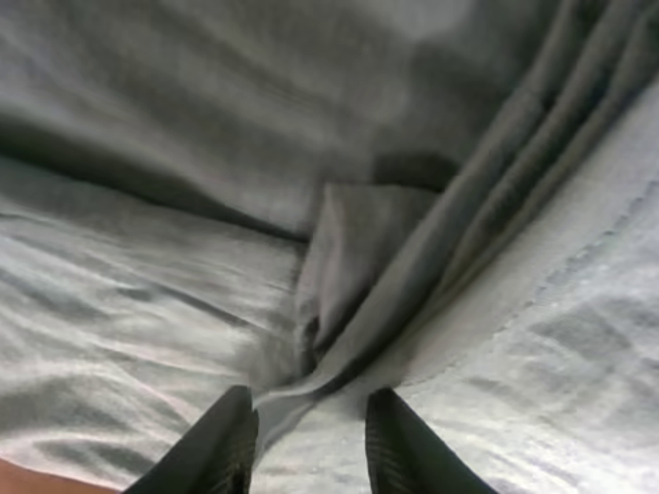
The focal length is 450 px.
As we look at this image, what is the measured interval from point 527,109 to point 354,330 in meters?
0.053

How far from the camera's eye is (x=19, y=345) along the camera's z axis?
11.9 cm

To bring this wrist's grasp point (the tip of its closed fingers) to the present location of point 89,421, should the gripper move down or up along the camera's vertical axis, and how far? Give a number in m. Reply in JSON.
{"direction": "down", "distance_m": 0.019}

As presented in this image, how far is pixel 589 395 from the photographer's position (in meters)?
0.094

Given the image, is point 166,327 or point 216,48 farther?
point 166,327

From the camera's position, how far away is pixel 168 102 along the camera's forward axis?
80 millimetres

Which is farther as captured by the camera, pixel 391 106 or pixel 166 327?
pixel 166 327

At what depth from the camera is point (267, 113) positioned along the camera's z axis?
0.079 meters

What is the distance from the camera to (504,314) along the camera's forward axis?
85mm

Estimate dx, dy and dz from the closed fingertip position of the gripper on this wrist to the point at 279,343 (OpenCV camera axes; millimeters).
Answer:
(-8, -11, 14)

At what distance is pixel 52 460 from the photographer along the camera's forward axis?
138 millimetres

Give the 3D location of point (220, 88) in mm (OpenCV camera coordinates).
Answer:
(-19, -28, 78)

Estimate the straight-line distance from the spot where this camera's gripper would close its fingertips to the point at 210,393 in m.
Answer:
0.041

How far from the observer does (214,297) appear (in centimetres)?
10.4

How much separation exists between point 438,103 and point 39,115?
0.252ft

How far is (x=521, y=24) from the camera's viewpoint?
6.6cm

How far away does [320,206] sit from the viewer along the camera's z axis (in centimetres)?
8.7

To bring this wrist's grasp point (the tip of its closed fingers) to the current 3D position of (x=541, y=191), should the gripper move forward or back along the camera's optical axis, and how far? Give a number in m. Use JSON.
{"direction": "back", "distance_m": 0.021}

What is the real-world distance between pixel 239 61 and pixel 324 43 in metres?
0.015

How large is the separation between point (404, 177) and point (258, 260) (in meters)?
0.035

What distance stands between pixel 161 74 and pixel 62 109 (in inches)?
0.91

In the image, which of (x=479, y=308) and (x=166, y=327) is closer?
(x=479, y=308)

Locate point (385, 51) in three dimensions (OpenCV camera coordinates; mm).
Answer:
(9, -31, 71)

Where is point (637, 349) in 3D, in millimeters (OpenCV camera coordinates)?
(59, 20, 87)

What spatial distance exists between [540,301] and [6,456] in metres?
0.162
